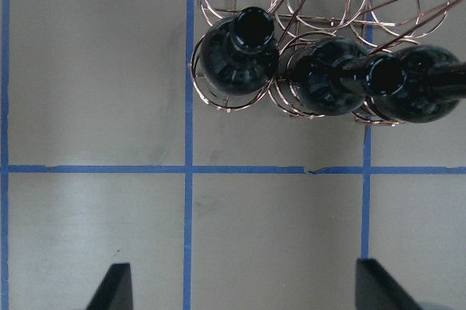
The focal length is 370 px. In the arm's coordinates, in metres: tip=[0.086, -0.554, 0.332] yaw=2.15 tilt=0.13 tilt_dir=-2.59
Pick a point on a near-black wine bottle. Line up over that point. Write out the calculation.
Near-black wine bottle: at (433, 89)
Spot straight below the gripper: (223, 185)
Gap right in the picture ≈ 0.168 m
Gap up in the picture ≈ 0.097 m
Picture right, in the arm's axes = (cos(yaw), sin(yaw)) = (cos(2.15), sin(2.15)) = (-0.547, 0.837)
Picture up, in the arm's axes = (-sin(yaw), cos(yaw)) = (-0.837, -0.547)
Move = gap right × picture right + gap up × picture up = 0.168 × (-0.547, 0.837) + 0.097 × (-0.837, -0.547) = (-0.173, 0.088) m
New position = tip + move = (0.086, -0.554) + (-0.173, 0.088) = (-0.087, -0.466) m
Length of the move = √((-0.173)² + 0.088²) = 0.194 m
Lined up already (within 0.02 m)? 0.194 ≥ 0.02, so no
